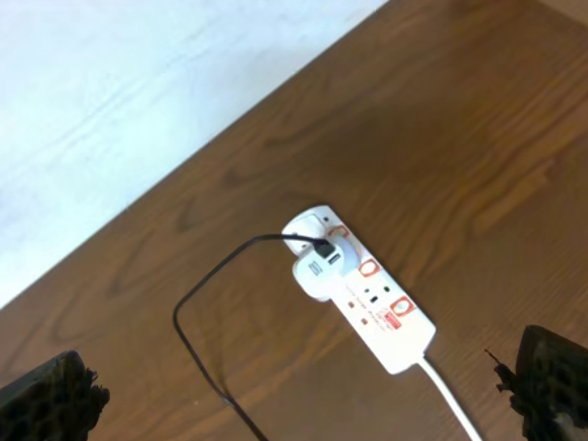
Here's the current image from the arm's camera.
Question: Please report the distance between the lens and the spot at [419, 89]. (Unit: millimeters) A rough figure will do. Format: JSON
Answer: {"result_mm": 561}

Question: How far away from the viewer does the spot at [144, 270] sit? (Unit: millimeters) A rough figure will do. Format: JSON
Answer: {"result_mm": 591}

Question: Compared to the spot at [453, 338], how much farther from the lens is the spot at [153, 253]? (Unit: millimeters) A rough figure will do. Format: JSON
Answer: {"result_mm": 164}

Question: How far away does the spot at [466, 128] sit from the point where this was shot? (Unit: millimeters) A rough figure will do. Format: JSON
Answer: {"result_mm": 518}

Question: Guess how far the spot at [478, 106] is from the lens. (Unit: millimeters) A rough figure will do. Format: JSON
Answer: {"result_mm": 524}

Question: Work out how far the spot at [414, 177] is from the camera's viewpoint. (Unit: millimeters) A rough figure will do. Format: JSON
Answer: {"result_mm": 515}

